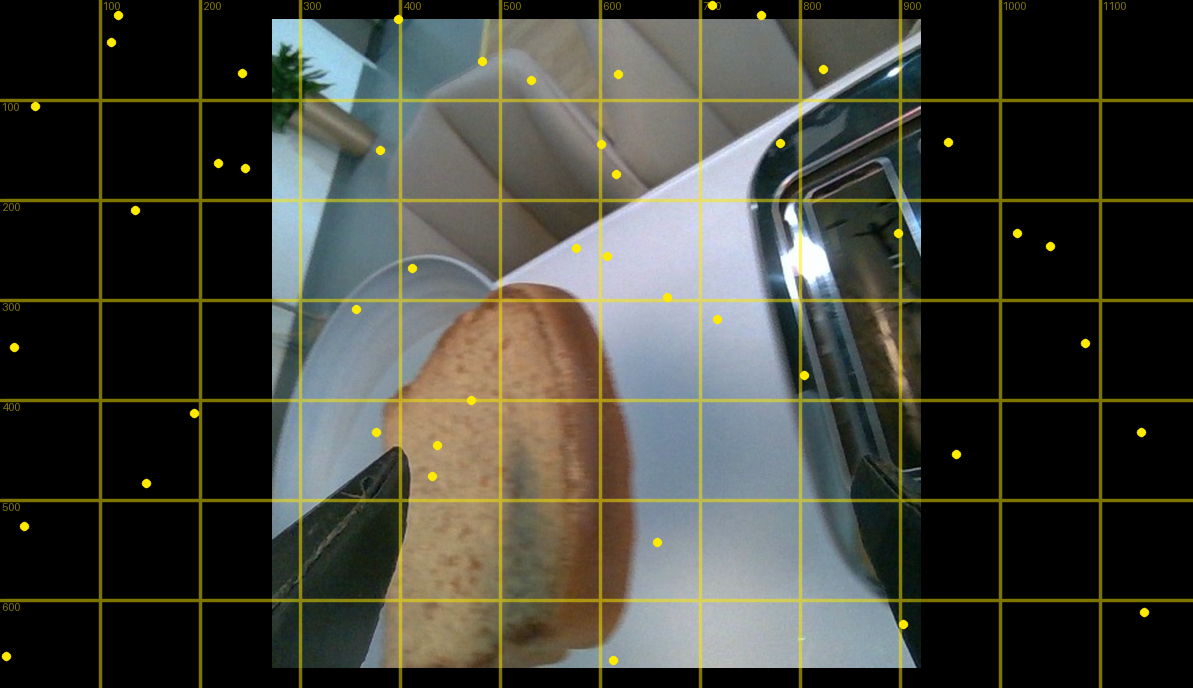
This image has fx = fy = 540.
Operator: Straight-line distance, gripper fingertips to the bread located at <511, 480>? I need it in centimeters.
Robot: 5 cm
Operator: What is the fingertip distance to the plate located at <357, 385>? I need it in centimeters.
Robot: 24 cm
